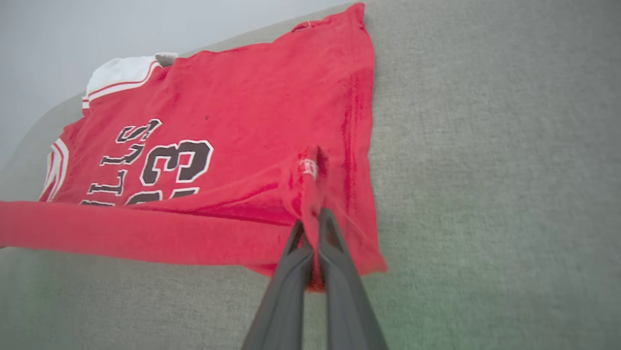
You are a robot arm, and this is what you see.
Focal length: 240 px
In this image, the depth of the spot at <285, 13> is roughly 0.469 m.
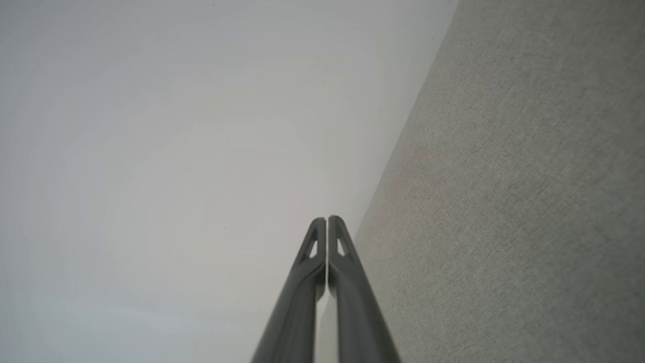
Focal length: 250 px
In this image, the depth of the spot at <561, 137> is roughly 0.142 m.
